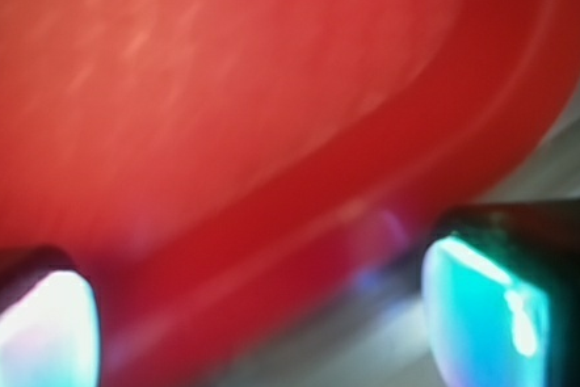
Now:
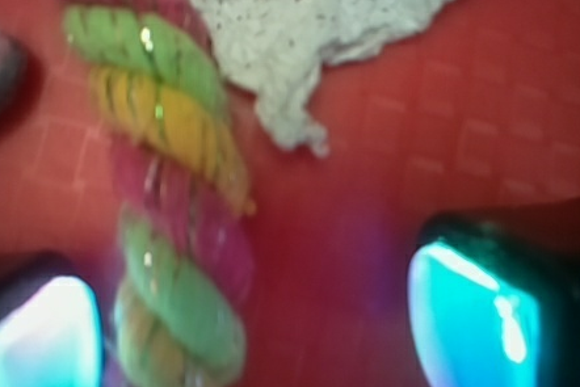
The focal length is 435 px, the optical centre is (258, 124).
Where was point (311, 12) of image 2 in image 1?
out of view
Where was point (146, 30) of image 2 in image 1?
out of view
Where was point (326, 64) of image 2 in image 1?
out of view
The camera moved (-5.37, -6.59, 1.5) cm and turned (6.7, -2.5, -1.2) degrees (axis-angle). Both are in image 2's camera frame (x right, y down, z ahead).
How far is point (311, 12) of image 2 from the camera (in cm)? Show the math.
Same point in image 1: out of view, so can't triangulate
Estimated depth ≈ 6.6 cm
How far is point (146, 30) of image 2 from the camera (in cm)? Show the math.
Same point in image 1: out of view, so can't triangulate
Estimated depth ≈ 5.6 cm
